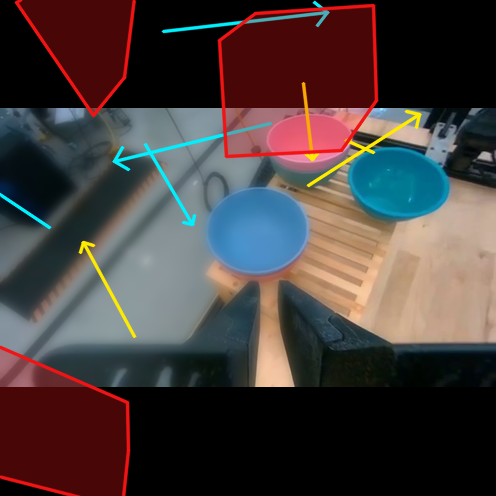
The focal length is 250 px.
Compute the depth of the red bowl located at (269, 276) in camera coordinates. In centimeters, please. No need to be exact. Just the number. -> 35
